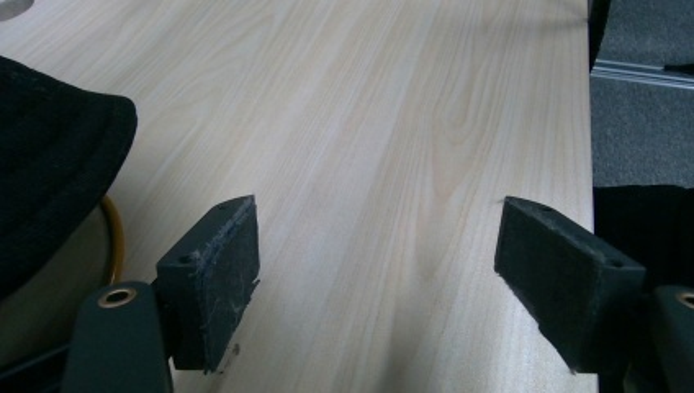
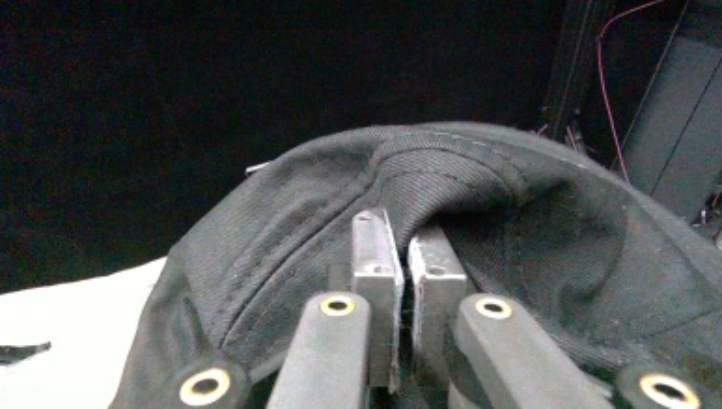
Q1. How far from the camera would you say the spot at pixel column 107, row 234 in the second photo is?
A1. about 103.2 centimetres

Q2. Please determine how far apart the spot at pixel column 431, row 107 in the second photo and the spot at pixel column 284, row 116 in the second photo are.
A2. about 44.3 centimetres

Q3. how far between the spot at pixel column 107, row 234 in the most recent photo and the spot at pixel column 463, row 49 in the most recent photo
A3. about 107.6 centimetres

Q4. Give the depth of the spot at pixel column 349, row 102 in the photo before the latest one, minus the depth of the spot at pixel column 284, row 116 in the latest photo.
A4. -79.7 centimetres

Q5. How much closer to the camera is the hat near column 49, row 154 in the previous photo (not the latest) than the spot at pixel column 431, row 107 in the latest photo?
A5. 109.7 centimetres

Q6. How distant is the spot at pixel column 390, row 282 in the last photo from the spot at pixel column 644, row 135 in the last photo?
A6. about 143.9 centimetres

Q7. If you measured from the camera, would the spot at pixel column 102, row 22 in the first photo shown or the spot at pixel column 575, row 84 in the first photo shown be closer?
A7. the spot at pixel column 575, row 84 in the first photo shown

